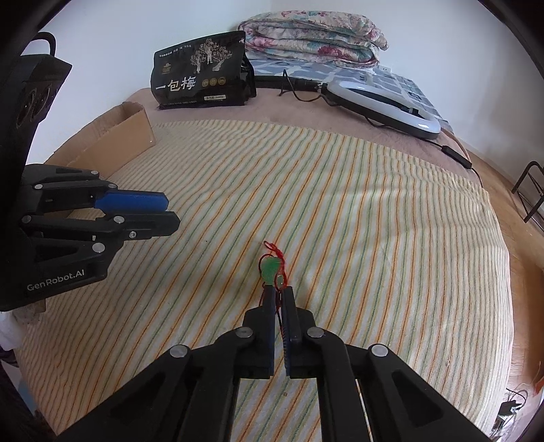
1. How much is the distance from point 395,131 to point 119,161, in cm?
43.1
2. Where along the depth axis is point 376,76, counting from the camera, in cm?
68.1
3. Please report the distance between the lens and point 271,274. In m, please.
0.140
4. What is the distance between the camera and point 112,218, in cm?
9.2
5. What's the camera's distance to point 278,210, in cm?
17.3
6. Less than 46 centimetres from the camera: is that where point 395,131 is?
yes
